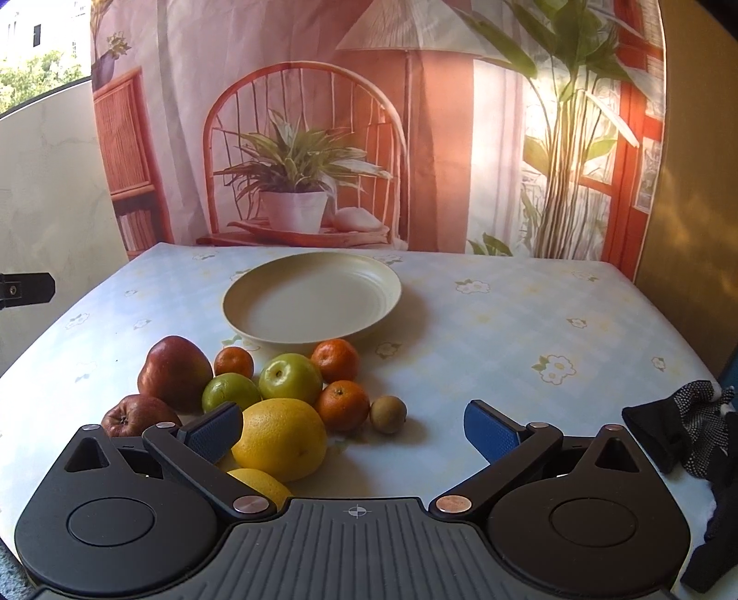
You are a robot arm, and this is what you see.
**Question:** Need depth of the point at (554, 446) from the camera. I need it in m. No need to be exact. Answer in JSON.
**Answer:** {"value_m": 0.07}

**Question:** Can you tell how far the point at (415, 256) is from the camera, in m? No need to be exact. Answer in JSON.
**Answer:** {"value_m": 0.50}

**Question:** Based on this photo, what's the distance between the point at (200, 101) and the point at (251, 153), in m? No need to be exact. Answer in JSON.
**Answer:** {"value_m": 0.16}

**Question:** Is the point at (125, 497) nearer to the camera than the point at (348, 297), or the other way round? Answer in JSON.
**Answer:** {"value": "point at (125, 497)"}

**Question:** How far is the point at (549, 179) located from the point at (348, 297), in m? No need to be exact. Answer in JSON.
**Answer:** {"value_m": 0.42}

**Question:** Let me know the depth of the point at (200, 101). I need it in m. No need to be exact. Answer in JSON.
**Answer:** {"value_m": 0.52}

**Question:** Estimate depth: the point at (251, 153). I need it in m. No need to be exact. Answer in JSON.
**Answer:** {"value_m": 0.57}

